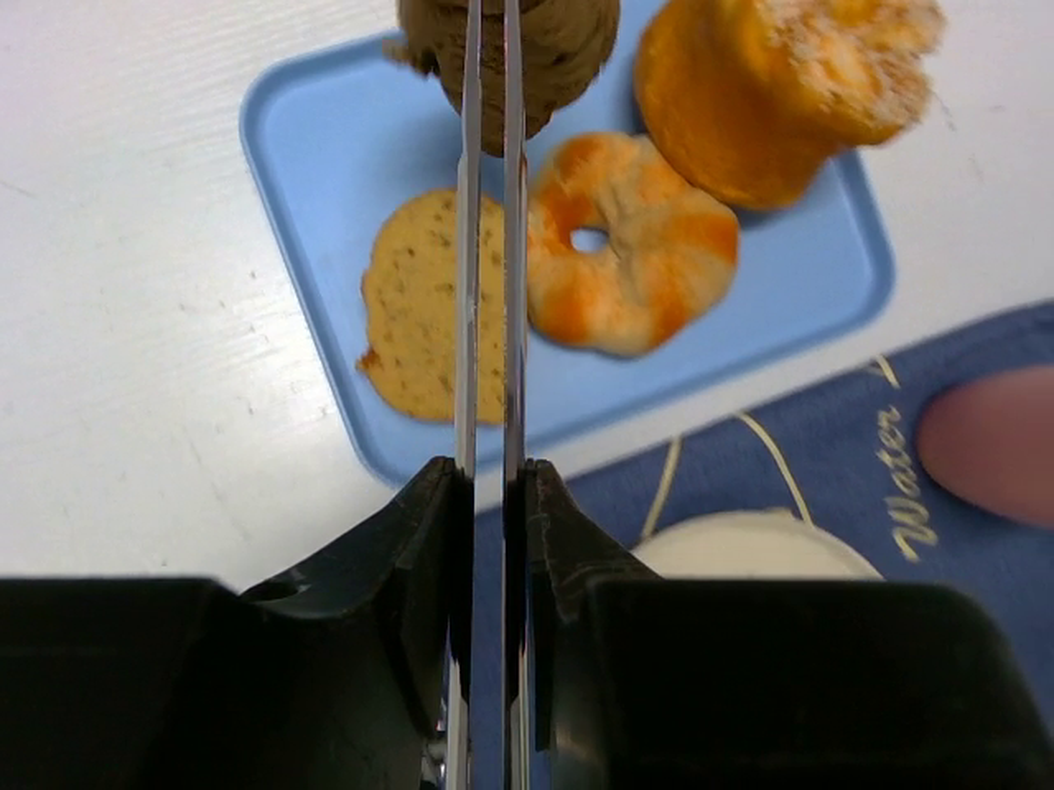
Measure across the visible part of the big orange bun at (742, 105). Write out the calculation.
Real size ≈ 11.8 cm
Edge pixels: (639, 105), (926, 105)
Size in pixels = 926 - 639 = 287 px
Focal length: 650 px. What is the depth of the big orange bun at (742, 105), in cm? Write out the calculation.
Depth = focal length · real size / size in pixels = 650 · 11.8 / 287 = 26.7 cm
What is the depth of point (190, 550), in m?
0.314
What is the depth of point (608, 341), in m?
0.315
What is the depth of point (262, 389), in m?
0.319
